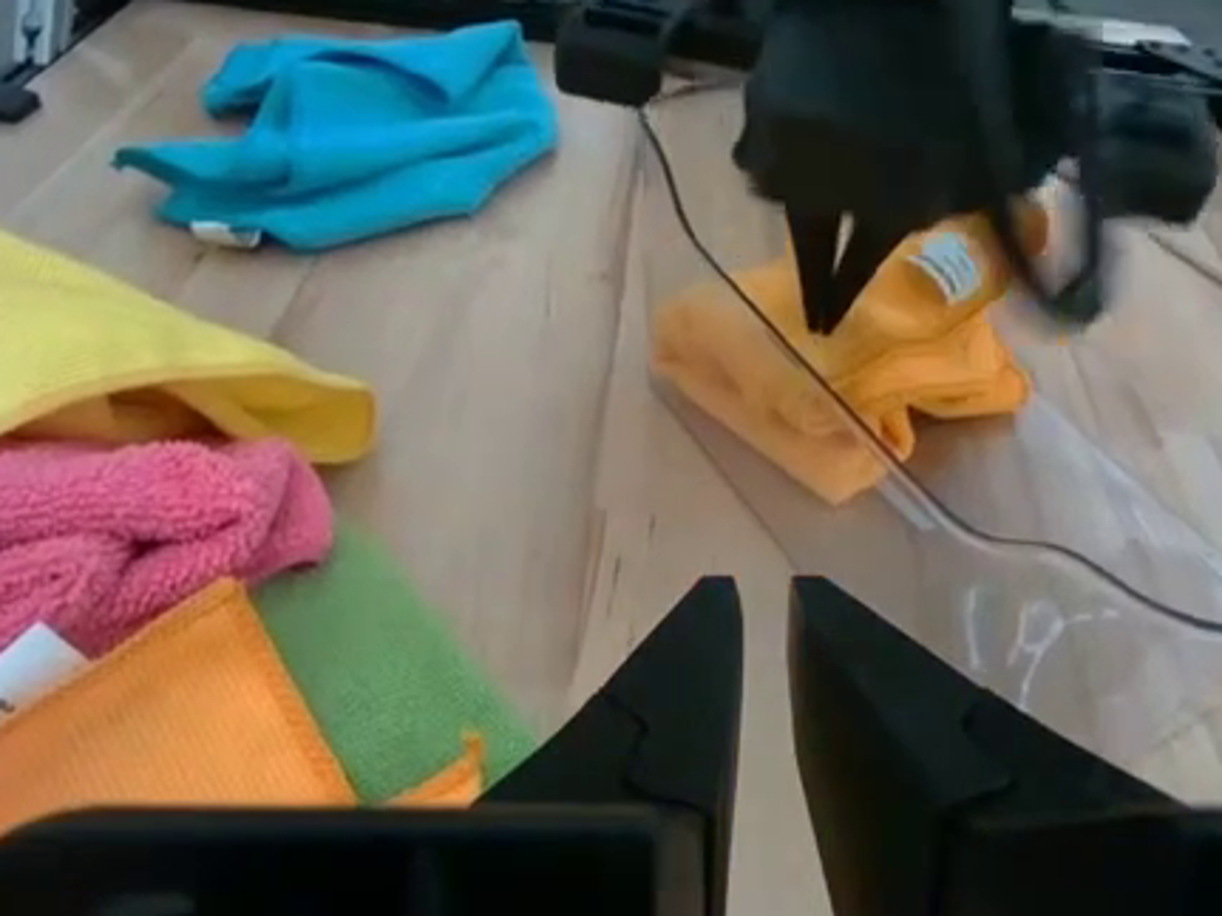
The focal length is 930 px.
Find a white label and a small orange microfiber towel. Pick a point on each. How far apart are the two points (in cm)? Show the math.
White label: at (43, 659), depth ≈ 19.6 cm
Small orange microfiber towel: at (911, 353), depth ≈ 34.1 cm
Difference in the image plane ≈ 23.5 cm
Depth difference = 34.1 − 19.6 = 14.5 cm
Distance = √(difference in the image plane² + depth difference²) = √(23.5² + 14.5²) = 27.6 cm
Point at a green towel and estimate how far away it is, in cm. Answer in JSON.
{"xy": [395, 690], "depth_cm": 24.1}
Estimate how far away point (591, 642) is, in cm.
28.6
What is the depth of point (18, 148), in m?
0.448
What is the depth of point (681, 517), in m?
0.326
